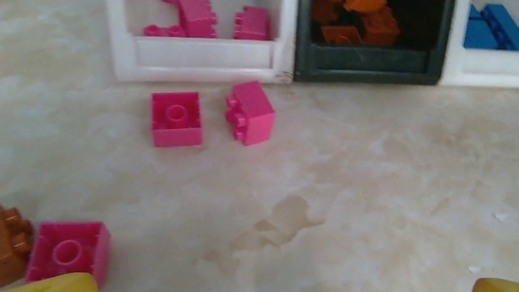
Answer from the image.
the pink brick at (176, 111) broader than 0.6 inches yes
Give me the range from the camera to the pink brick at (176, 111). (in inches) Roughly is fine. 10
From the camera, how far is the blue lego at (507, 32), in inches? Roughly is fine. 13
